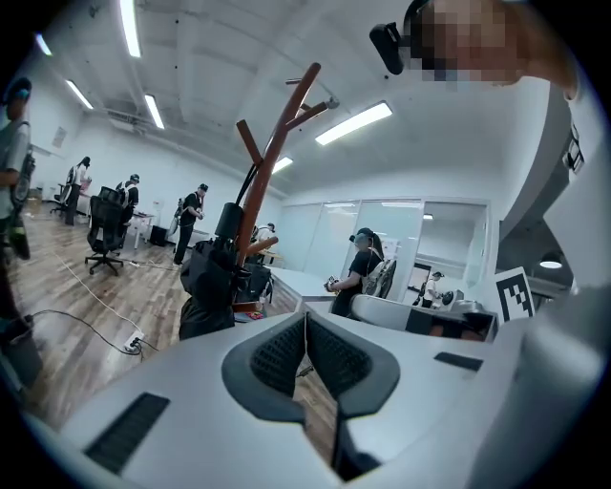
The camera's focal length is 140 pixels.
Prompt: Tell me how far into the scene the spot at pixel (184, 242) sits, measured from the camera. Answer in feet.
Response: 9.0 feet

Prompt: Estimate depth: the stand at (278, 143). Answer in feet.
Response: 0.9 feet

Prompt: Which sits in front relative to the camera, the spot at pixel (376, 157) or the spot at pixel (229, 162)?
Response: the spot at pixel (376, 157)

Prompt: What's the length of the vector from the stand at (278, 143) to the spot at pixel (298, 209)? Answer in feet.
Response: 14.5 feet

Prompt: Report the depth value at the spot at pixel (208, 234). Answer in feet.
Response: 13.5 feet

